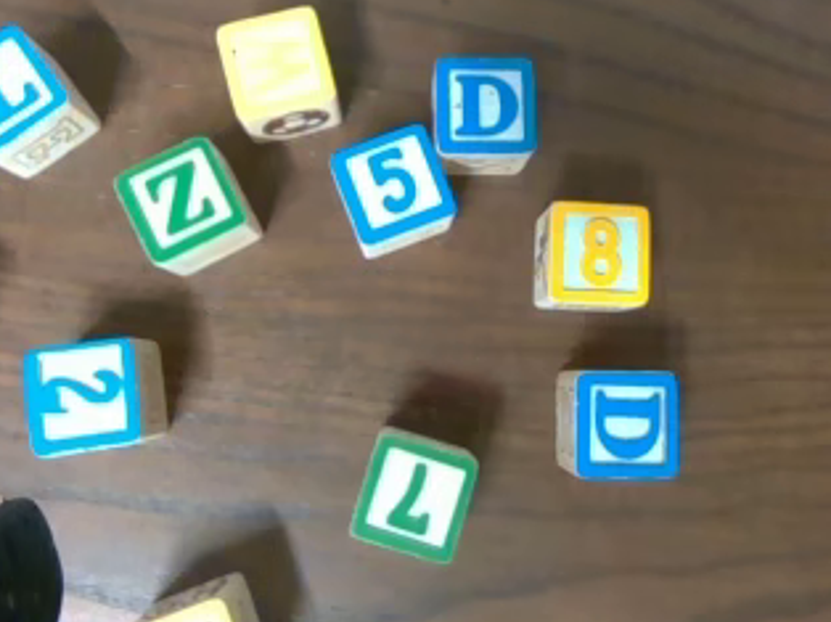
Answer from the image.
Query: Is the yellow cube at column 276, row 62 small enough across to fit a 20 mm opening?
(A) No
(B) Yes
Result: (A)
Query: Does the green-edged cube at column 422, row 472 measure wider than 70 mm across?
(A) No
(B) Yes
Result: (A)
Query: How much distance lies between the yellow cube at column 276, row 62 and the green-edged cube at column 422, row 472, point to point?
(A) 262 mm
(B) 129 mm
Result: (B)
